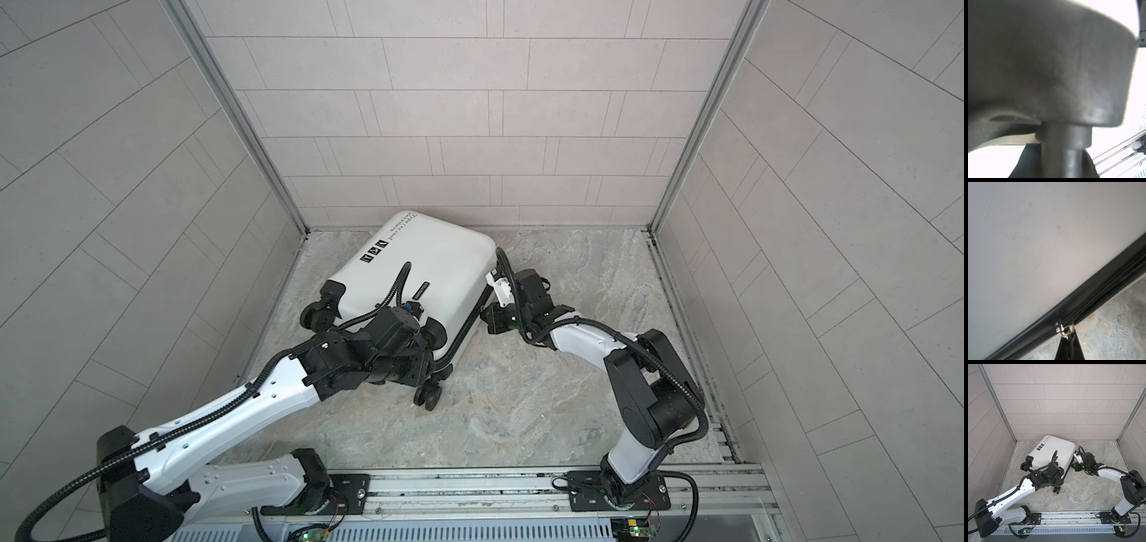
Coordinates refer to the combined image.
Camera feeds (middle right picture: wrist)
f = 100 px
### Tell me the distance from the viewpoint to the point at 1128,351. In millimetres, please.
That's 130 mm.

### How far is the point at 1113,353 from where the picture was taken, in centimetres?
Roughly 13.9 cm.

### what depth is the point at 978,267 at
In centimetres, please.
The depth is 5.2 cm.

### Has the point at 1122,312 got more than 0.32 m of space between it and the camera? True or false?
False

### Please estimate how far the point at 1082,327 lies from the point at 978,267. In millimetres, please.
Straight line: 185 mm.

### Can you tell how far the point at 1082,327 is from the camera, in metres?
0.179 m.

